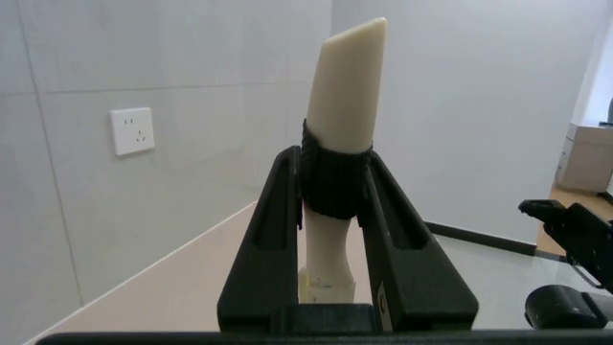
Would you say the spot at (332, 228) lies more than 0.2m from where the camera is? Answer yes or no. No
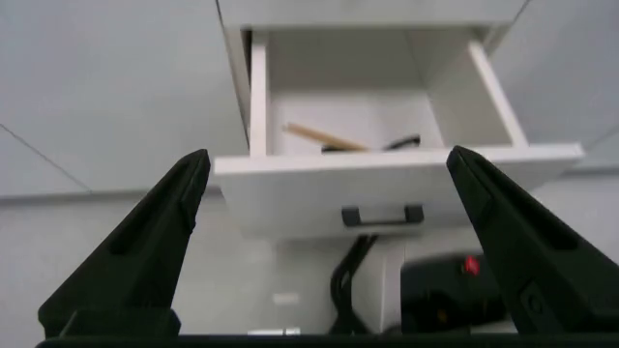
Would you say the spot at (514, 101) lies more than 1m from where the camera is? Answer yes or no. No
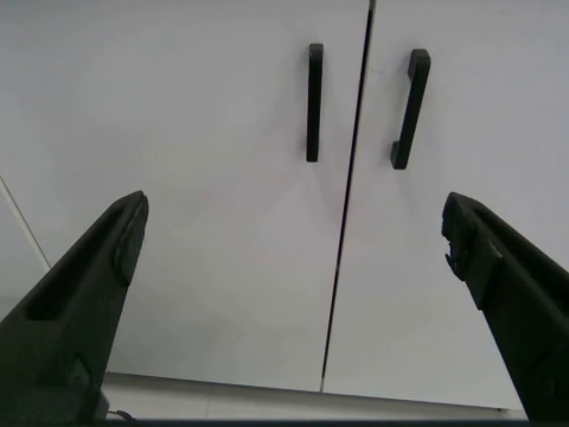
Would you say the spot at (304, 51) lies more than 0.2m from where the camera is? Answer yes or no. Yes
